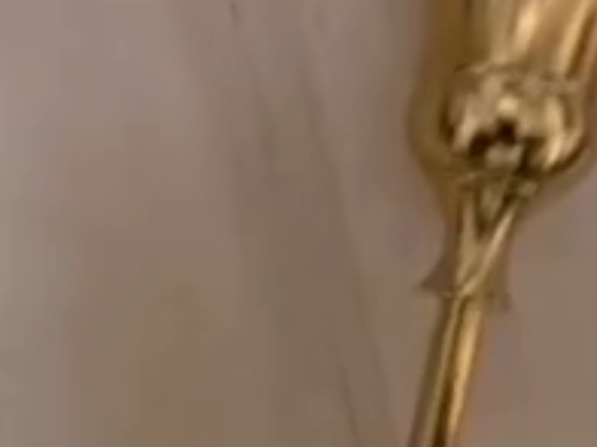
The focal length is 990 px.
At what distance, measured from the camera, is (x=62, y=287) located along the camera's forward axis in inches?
5.39

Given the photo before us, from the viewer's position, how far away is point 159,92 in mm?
138

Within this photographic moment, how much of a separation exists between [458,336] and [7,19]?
0.074 m

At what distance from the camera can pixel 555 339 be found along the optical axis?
143 mm

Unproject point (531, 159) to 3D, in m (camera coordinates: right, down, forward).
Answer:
(0.028, -0.007, 0.122)

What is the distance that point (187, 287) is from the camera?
138mm

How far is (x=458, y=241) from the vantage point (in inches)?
5.08

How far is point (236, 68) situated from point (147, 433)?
0.052 m

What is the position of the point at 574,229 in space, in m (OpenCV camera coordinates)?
(0.040, 0.001, 0.143)

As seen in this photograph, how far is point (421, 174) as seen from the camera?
0.141 m

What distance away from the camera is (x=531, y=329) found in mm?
143

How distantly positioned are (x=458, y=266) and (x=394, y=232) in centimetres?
1.4

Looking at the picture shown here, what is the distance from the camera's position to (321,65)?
5.50 inches

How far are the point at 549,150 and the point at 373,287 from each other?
0.108 ft

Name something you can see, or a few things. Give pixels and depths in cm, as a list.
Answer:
- gold candle stick holder (440, 405): 13.4 cm
